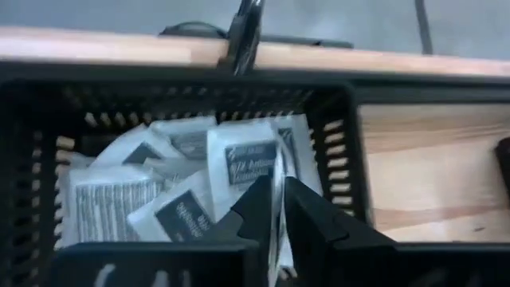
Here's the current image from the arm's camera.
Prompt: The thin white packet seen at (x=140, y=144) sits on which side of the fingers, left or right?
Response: left

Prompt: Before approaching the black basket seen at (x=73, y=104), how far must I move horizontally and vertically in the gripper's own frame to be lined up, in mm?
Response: left 101 mm, then up 31 mm

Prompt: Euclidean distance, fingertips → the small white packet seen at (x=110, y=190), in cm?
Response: 8.7 cm

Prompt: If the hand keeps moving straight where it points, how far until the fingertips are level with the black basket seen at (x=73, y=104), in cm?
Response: 3.0 cm

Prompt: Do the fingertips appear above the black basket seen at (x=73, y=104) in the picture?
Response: no

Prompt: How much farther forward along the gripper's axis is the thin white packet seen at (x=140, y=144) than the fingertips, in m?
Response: 0.035 m

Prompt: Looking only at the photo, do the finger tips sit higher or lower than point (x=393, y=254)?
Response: higher

